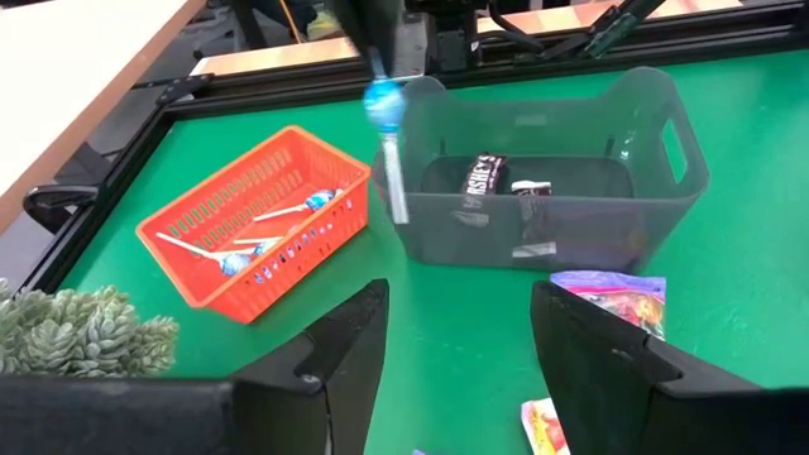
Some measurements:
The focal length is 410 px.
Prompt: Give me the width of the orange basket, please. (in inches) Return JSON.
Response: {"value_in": 5.9}

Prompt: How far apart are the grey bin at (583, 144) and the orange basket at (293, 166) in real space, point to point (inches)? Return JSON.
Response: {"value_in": 10.1}

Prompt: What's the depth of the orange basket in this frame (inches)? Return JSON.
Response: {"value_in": 14.9}

